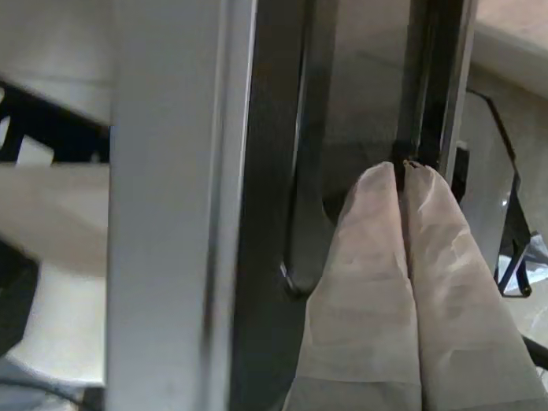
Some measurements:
Which is nearer to the camera, would you say: the spot at pixel x=24, y=326 or the spot at pixel x=22, y=111?
=> That's the spot at pixel x=24, y=326.
Identify the one closer to the camera: the spot at pixel x=30, y=178 or the spot at pixel x=480, y=200.
=> I'd say the spot at pixel x=30, y=178.
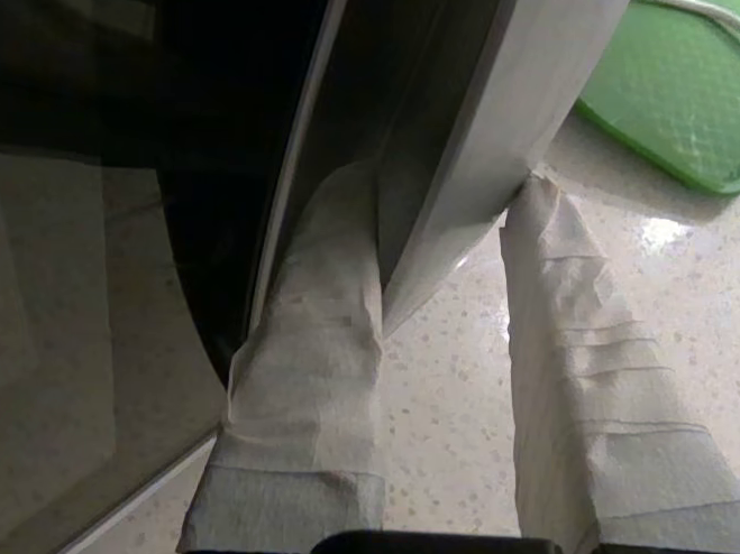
Which is nearer to the camera, would you say: the spot at pixel x=458, y=502 or the spot at pixel x=663, y=158?
=> That's the spot at pixel x=458, y=502.
Identify the one closer to the camera: the spot at pixel x=448, y=517 or the spot at pixel x=635, y=171.
=> I'd say the spot at pixel x=448, y=517.
